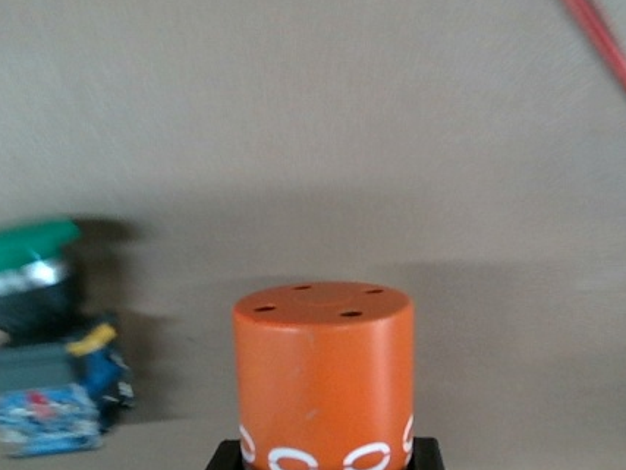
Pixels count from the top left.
**At what distance from the camera does the surface at (405, 163) appear? (in inches)**
Close to 7.5 inches.

**Distance from camera to the orange cylinder at (326, 382): does it exceed 3 inches?**
yes

**How far does the camera sit from the surface at (154, 40)? (in inches)**
7.7 inches.

**I'd like the distance from the camera to the surface at (249, 151). (in inches)**
It's 7.8 inches away.

**what is distance of the surface at (541, 388) to the camera
(in inches)**
7.8 inches from the camera.

**Estimate the camera's range to the surface at (522, 91). (in inches)**
7.1 inches or so.

**What distance is the surface at (332, 160) from the camera at? (in inches)**
Somewhere near 7.7 inches.

